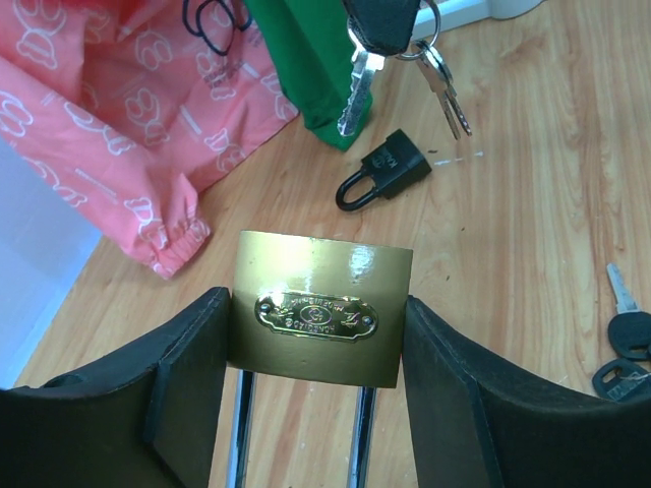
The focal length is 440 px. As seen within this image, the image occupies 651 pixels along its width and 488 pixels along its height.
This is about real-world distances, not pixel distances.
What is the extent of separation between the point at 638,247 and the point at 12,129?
1.649ft

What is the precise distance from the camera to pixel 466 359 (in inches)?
3.51

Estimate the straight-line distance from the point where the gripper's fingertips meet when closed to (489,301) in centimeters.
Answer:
18.8

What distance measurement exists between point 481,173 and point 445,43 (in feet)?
0.711

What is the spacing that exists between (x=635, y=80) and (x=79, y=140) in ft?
1.546

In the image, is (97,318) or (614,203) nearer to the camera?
(614,203)

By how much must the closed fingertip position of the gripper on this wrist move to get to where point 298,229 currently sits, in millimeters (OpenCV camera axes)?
(-25, -35, 293)

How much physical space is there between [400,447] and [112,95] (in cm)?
45.2

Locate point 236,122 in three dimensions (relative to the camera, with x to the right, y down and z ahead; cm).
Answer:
(-11.2, -15.2, 55.1)

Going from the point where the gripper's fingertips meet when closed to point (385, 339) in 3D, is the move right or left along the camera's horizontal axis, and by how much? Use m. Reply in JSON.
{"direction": "right", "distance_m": 0.021}

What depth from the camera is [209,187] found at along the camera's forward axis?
22.61 inches

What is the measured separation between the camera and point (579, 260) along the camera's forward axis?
284 mm

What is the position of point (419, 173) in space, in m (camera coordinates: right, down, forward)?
(0.081, -0.061, 0.383)

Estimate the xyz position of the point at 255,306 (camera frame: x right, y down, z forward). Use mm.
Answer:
(-22, 20, 138)

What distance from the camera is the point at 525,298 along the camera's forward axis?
0.287 m

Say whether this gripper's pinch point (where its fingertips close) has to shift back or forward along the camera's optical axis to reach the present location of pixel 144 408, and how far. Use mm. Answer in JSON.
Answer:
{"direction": "back", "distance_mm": 80}

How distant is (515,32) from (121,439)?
50.8 centimetres

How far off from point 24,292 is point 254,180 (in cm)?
35.9

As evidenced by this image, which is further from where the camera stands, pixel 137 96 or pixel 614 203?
pixel 137 96

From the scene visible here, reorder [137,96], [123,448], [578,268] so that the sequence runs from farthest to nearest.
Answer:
[137,96]
[578,268]
[123,448]

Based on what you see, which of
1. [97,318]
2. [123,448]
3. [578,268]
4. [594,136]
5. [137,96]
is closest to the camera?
[123,448]

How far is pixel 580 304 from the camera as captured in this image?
268 millimetres

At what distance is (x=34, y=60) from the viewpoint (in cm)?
39.2

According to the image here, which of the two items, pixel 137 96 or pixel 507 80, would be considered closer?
pixel 507 80

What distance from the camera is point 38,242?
61.1 cm

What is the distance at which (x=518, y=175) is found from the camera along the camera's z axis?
1.134 ft

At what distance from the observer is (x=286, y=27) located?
0.339 metres
